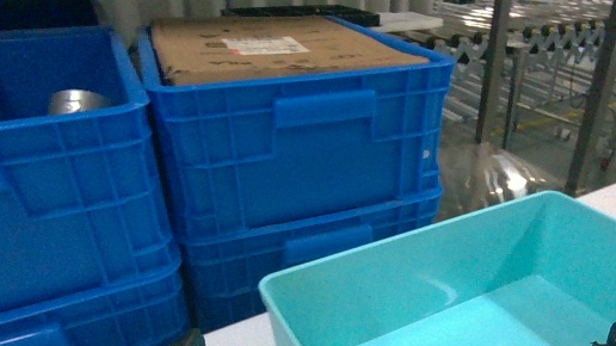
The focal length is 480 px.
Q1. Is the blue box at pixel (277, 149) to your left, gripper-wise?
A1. yep

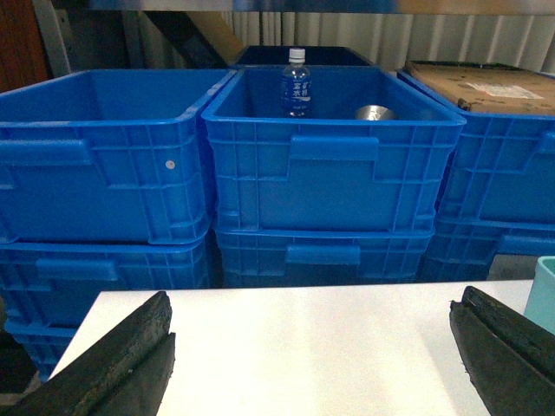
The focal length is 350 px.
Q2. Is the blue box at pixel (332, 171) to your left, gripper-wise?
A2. nope

